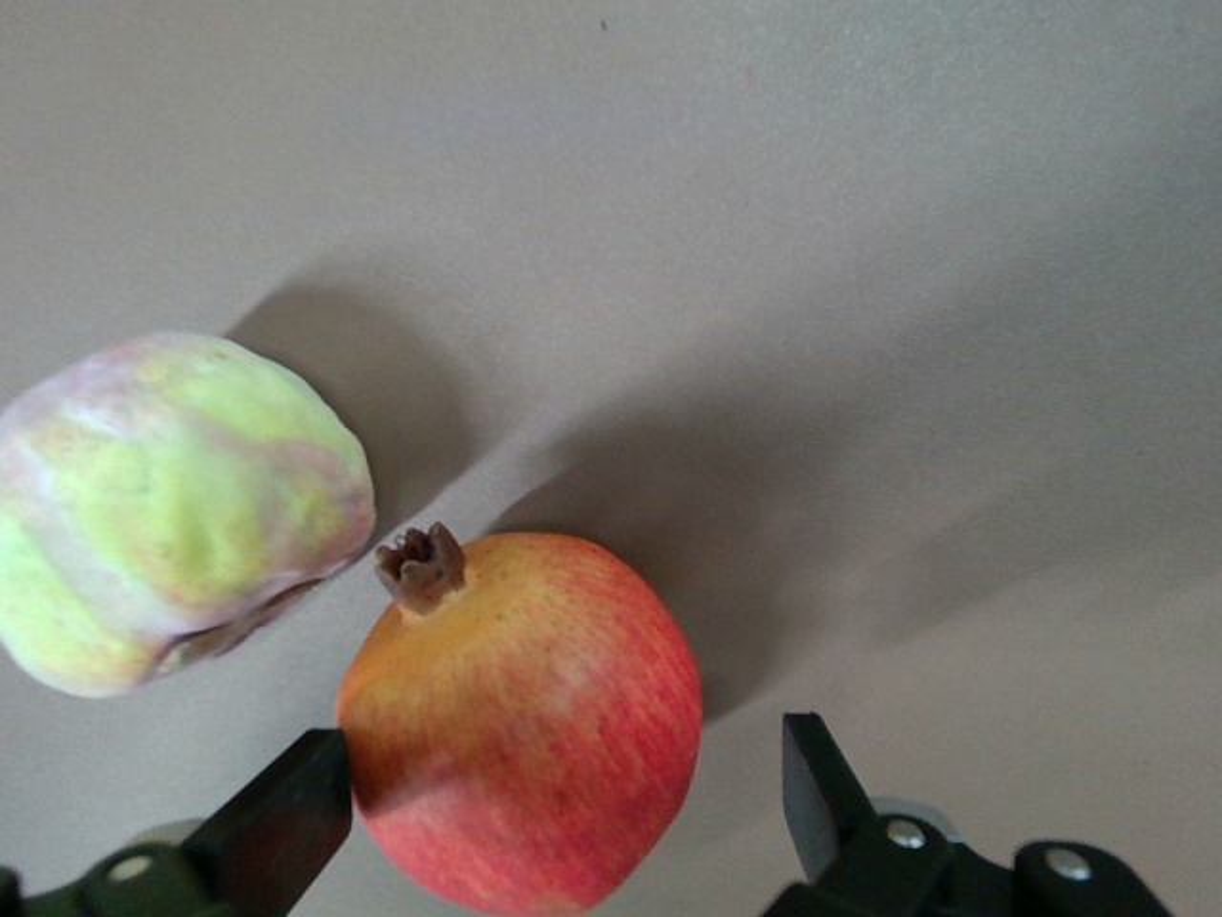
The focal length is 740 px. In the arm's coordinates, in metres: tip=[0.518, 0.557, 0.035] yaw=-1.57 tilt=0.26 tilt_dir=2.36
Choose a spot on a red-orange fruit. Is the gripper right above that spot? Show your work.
Red-orange fruit: pixel (520, 719)
Where the gripper would land: (567, 730)
Gap right in the picture ≈ -0.001 m
Gap up in the picture ≈ 0.023 m
Picture right, in the arm's axes = (cos(yaw), sin(yaw)) = (cos(-1.57), sin(-1.57)) = (0.001, -1.000)
Picture up, in the arm's axes = (-sin(yaw), cos(yaw)) = (1.000, 0.001)
Move = gap right · picture right + gap up · picture up = -0.001 · (0.001, -1.000) + 0.023 · (1.000, 0.001) = (0.023, 0.001) m
Goal = tip + move = (0.518, 0.557) + (0.023, 0.001) = (0.541, 0.558) m
Distance to move = √(0.023² + 0.001²) = 0.023 m
Lined up (within 0.02 m)? 0.023 ≥ 0.02, so no
